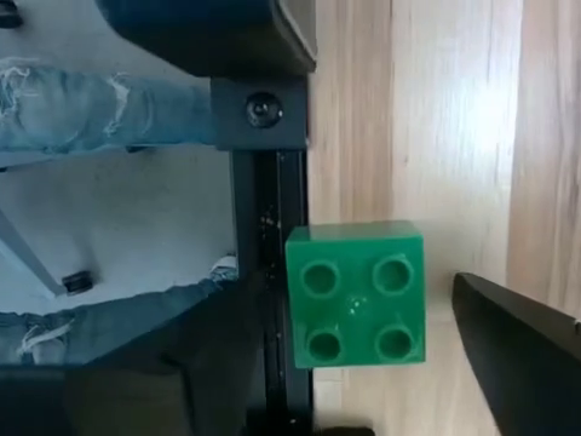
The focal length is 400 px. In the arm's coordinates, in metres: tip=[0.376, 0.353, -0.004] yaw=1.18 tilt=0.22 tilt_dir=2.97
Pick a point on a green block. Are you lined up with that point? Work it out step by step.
Green block: at (355, 262)
Spot straight below the gripper: (362, 287)
Gap right in the image ≈ -0.003 m
Gap up in the image ≈ 0.012 m
Image right, in the arm's axes = (cos(yaw), sin(yaw)) = (cos(1.18), sin(1.18)) = (0.381, 0.925)
Image up, in the arm's axes = (-sin(yaw), cos(yaw)) = (-0.925, 0.381)
Move = gap right × image right + gap up × image up = -0.003 × (0.381, 0.925) + 0.012 × (-0.925, 0.381) = (-0.012, 0.002) m
Target = tip + move = (0.376, 0.353) + (-0.012, 0.002) = (0.364, 0.355) m
Distance to move = √((-0.012)² + 0.002²) = 0.012 m
Lined up (within 0.02 m)? 0.012 < 0.02, so yes
